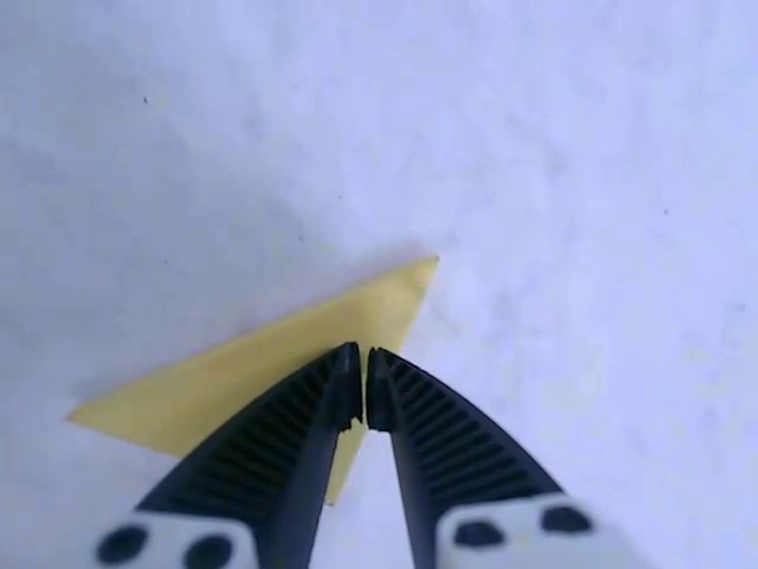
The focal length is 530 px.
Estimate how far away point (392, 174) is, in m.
0.131
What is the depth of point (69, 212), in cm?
12.7
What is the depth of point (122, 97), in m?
0.123
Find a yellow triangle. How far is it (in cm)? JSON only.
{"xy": [237, 381], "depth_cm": 13.6}
